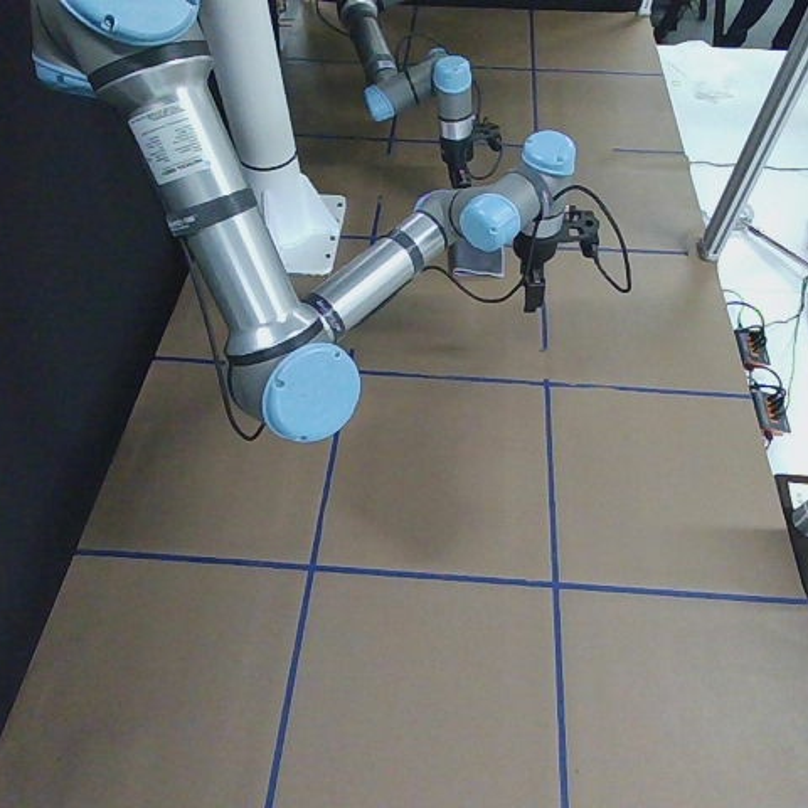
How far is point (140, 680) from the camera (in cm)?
92.6
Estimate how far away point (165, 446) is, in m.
1.151
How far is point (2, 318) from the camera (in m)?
0.933
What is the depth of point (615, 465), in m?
1.134
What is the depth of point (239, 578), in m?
1.011
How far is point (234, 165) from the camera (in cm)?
62.8
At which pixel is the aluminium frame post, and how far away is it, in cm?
(778, 110), 112.9 cm
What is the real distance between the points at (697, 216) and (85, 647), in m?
1.543
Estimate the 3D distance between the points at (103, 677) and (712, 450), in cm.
108.3
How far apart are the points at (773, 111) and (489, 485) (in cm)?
85.9
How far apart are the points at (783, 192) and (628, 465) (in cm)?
113.2
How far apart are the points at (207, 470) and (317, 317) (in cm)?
54.9
